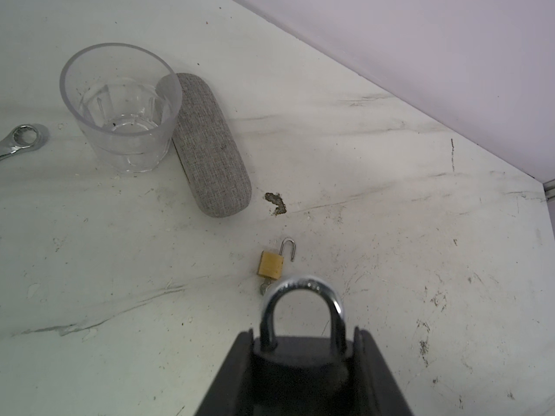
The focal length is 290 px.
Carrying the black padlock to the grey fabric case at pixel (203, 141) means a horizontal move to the left in the frame.
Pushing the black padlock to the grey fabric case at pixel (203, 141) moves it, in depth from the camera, farther
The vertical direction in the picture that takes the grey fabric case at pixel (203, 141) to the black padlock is down.
